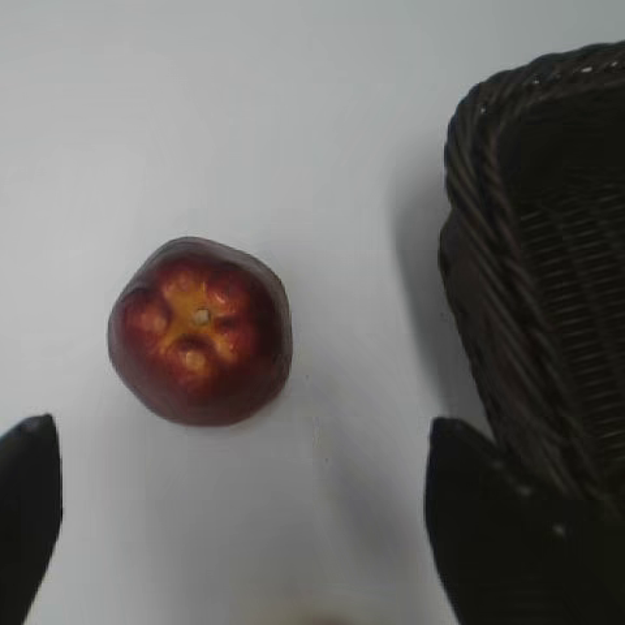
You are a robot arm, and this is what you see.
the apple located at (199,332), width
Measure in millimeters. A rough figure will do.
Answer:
approximately 64 mm
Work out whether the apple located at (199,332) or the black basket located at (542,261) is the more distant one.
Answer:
the black basket
